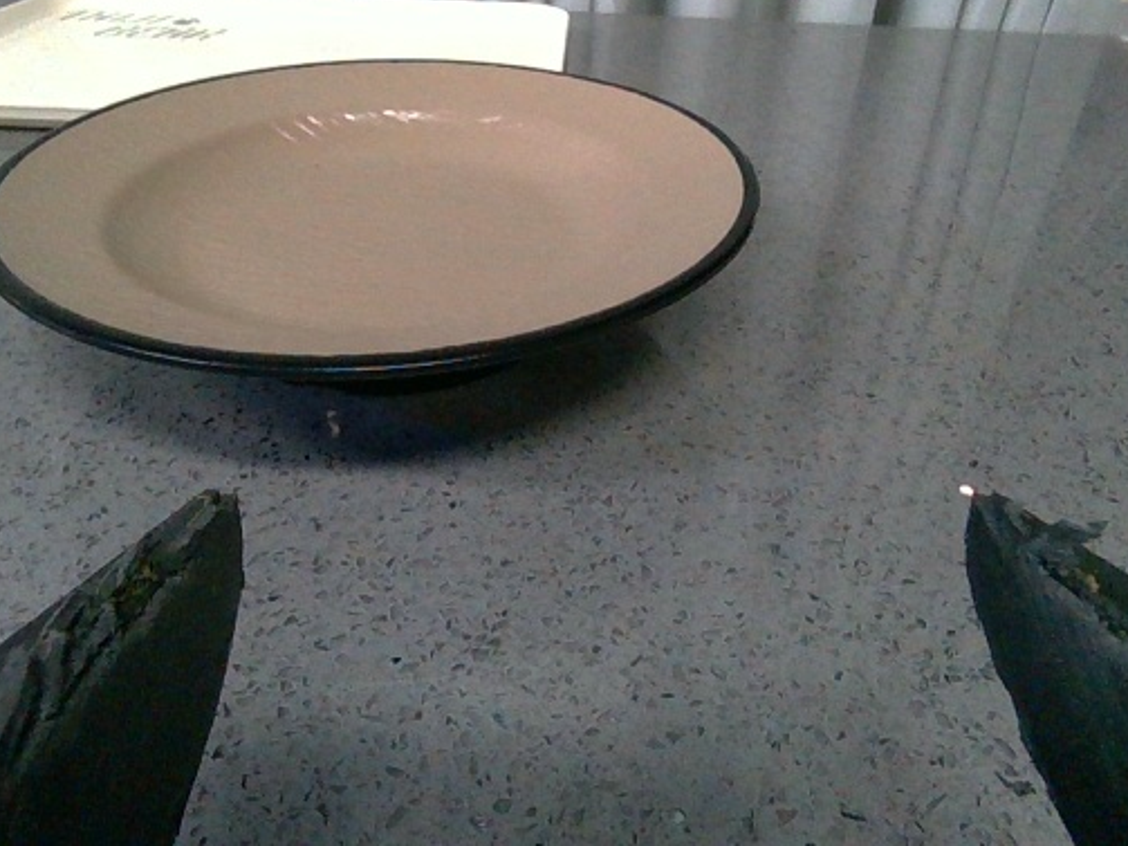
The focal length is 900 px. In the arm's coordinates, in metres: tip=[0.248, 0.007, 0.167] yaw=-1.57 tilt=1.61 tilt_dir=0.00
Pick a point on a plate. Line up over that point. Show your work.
Plate: at (366, 207)
Where the gripper would land: below the picture
Offset right in the picture ≈ -0.061 m
Offset up in the picture ≈ 0.222 m
Picture right, in the arm's axes = (cos(yaw), sin(yaw)) = (cos(-1.57), sin(-1.57)) = (0.001, -1.000)
Picture up, in the arm's axes = (-sin(yaw), cos(yaw)) = (1.000, 0.001)
Move = offset right * picture right + offset up * picture up = -0.061 * (0.001, -1.000) + 0.222 * (1.000, 0.001) = (0.222, 0.061) m
Goal = tip + move = (0.248, 0.007) + (0.222, 0.061) = (0.470, 0.068) m
Length of the move = sqrt(0.222^2 + 0.061^2) = 0.230 m
Lined up before the move (within 0.02 m)? 0.230 >= 0.02, so no
